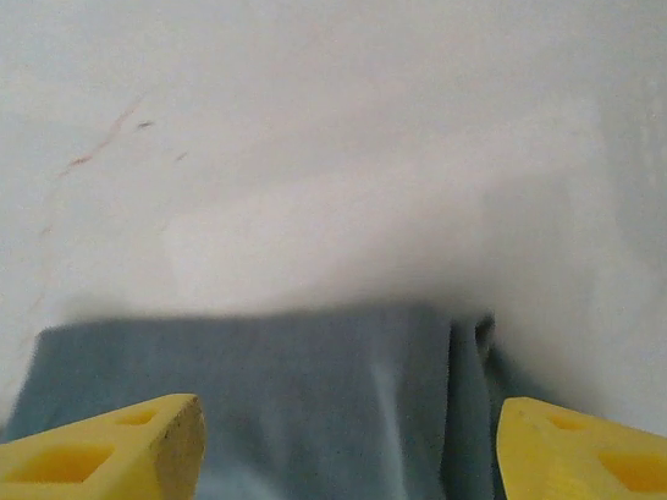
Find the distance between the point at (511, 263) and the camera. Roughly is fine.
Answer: About 6 inches from the camera.
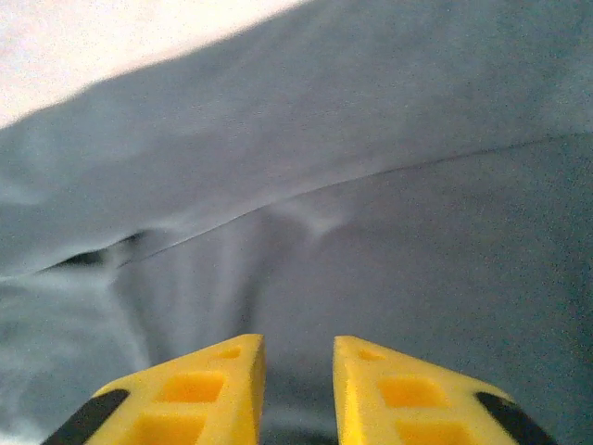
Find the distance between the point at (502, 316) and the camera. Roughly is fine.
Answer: About 5 inches from the camera.
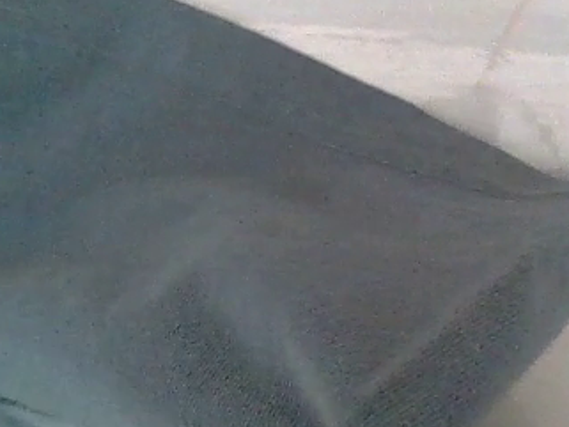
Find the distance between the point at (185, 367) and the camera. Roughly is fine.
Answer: About 7 inches from the camera.
